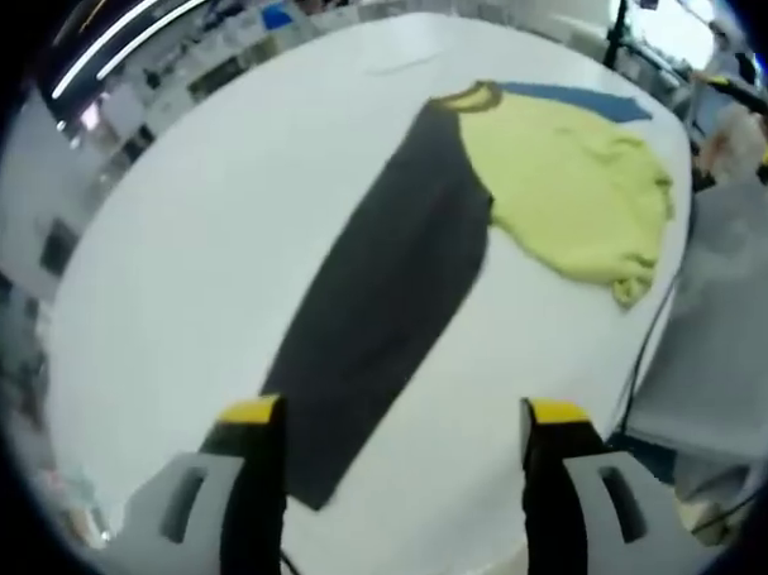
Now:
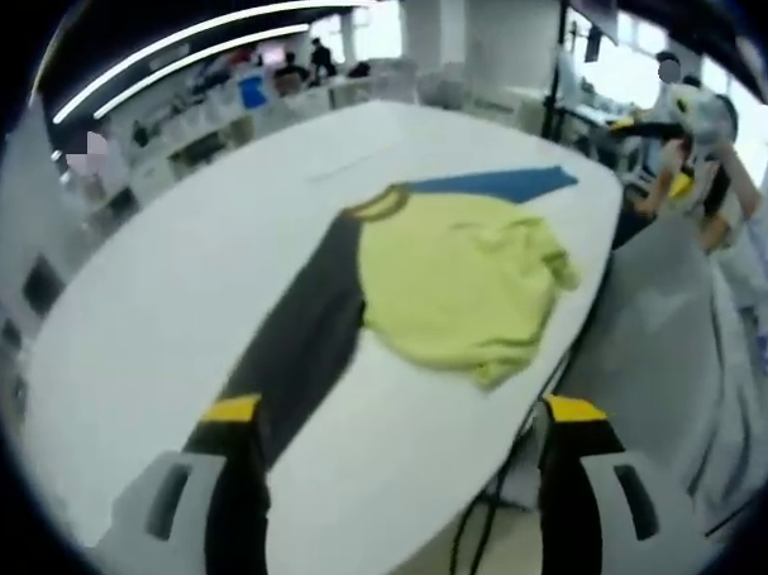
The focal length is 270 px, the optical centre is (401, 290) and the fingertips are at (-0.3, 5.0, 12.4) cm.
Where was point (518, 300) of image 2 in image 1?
[641, 218]
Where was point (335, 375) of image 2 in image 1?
[470, 278]
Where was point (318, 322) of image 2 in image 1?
[429, 218]
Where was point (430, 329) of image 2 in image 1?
[567, 233]
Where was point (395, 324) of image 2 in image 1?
[528, 224]
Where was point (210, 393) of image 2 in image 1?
[279, 329]
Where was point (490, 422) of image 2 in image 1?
[628, 346]
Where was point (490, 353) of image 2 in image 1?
[629, 268]
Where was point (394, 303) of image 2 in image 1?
[521, 201]
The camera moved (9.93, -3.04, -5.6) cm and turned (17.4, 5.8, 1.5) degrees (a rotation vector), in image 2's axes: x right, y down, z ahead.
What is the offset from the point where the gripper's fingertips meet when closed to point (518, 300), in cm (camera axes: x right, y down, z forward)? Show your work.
In image 1: (641, 218)
Lens distortion: too large to triangulate
Estimated depth: about 30.1 cm
Right of the camera: about 14.0 cm
Down from the camera: about 1.2 cm
Offset = (right, down, depth) - fingertips = (14.0, 1.2, 30.1) - (-0.3, 5.0, 12.4) = (14.3, -3.8, 17.7) cm
Between the fingers? no
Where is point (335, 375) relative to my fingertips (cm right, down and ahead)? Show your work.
In image 1: (470, 278)
Lens distortion: small
Corrected for the turn = (470, 278) rotated by (-17.4, -5.8, -1.5) degrees = (444, 360)
Shift in x = 444 - 335 = 109 px
Pixels from centre = 444 - 401 = 43 px
Depth = (focal length * move right - pixels from centre * move ahead) / shift = (270 * 9.93 - 43 * (-5.6)) / 109 = (2681.1 - (-240.8)) / 109 = 2921.9 / 109 = 26.8 cm
Right of the camera: about -6.9 cm
Down from the camera: about 9.0 cm
Offset = (right, down, depth) - fingertips = (-6.9, 9.0, 26.8) - (-0.3, 5.0, 12.4) = (-6.6, 4.0, 14.4) cm
Between the fingers? no
